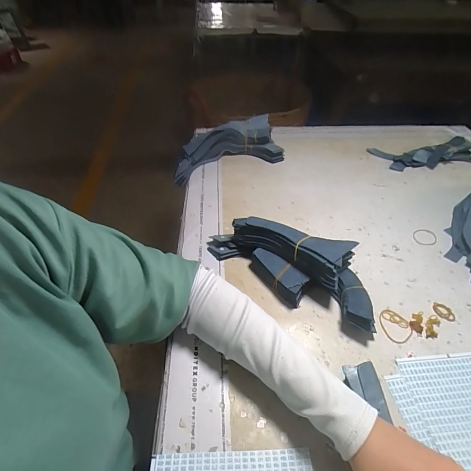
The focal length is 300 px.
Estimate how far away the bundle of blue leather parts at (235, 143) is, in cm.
65.9
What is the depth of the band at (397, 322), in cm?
39.1
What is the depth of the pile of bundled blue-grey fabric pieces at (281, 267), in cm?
42.7
